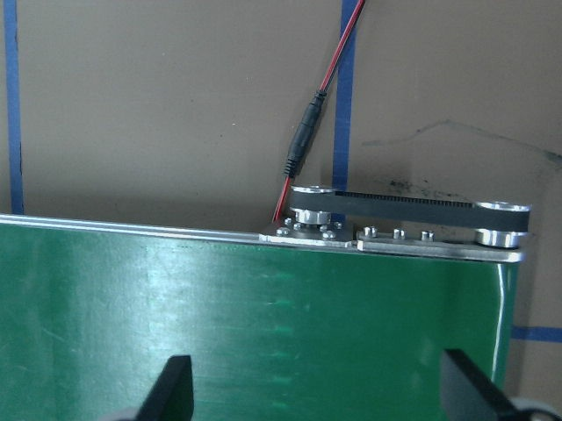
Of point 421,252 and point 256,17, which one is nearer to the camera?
point 421,252

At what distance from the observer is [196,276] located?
22.1 cm

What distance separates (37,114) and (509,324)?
33.6cm

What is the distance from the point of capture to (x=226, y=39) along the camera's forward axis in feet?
0.90

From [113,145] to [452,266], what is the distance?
23.8 cm

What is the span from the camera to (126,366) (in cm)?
23.4

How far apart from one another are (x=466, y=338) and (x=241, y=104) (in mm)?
196

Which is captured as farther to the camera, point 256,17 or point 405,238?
point 256,17

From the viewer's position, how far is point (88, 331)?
23.5 cm

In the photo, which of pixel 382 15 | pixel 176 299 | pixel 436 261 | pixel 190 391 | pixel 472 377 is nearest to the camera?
pixel 472 377

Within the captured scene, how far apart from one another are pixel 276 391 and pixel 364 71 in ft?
0.66

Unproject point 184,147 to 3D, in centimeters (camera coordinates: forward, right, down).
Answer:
(28.6, -7.0, -4.4)

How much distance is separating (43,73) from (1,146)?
65mm

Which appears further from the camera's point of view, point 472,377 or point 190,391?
point 190,391

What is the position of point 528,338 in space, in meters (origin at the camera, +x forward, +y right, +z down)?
(0.268, 0.161, 0.085)

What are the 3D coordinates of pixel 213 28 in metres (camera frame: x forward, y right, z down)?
(0.273, -0.048, -0.122)

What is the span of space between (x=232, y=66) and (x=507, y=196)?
0.654 feet

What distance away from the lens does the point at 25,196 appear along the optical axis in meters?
0.31

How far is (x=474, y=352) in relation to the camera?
20.2 centimetres

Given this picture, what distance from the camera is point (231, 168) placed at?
28.3 centimetres

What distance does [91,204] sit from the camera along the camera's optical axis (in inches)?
11.87

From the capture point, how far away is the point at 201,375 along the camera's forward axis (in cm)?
22.7

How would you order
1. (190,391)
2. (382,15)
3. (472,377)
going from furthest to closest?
(382,15), (190,391), (472,377)
